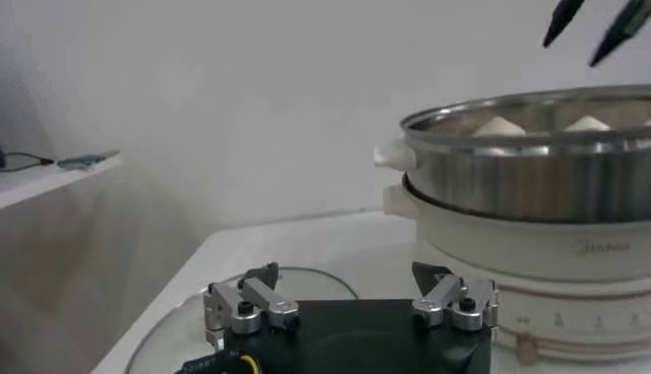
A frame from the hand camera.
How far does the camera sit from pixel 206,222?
30.0 inches.
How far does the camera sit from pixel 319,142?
27.3 inches.
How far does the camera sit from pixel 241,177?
28.6 inches.
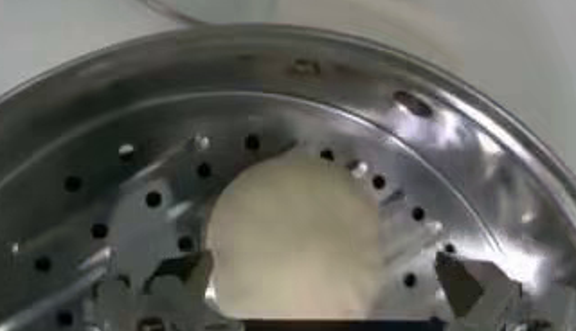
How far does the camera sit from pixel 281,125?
9.7 inches.
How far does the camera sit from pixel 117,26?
16.0 inches.
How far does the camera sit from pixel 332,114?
9.8 inches.
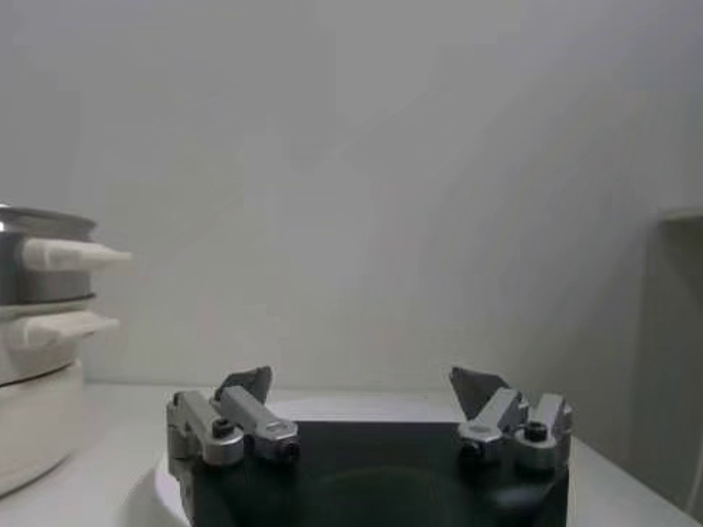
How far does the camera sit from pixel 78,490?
14.4 inches.
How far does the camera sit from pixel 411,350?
29.7 inches.
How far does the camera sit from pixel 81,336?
14.8 inches.
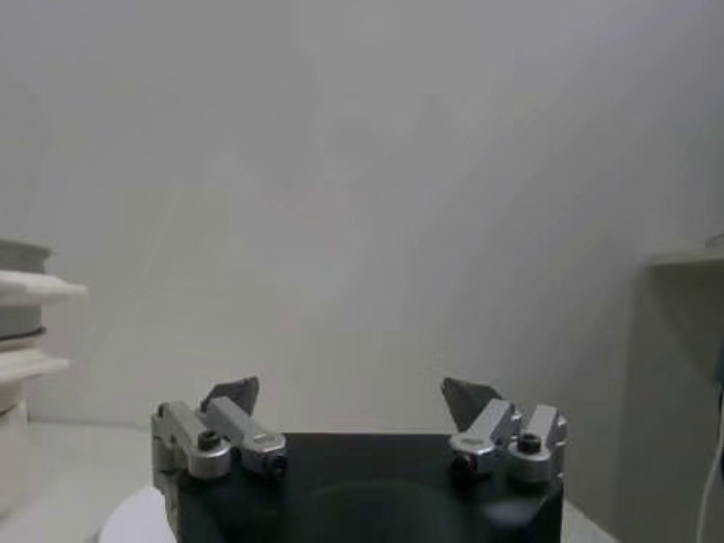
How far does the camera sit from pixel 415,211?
29.1 inches.
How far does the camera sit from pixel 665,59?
32.5 inches.
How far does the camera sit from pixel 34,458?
19.6 inches.
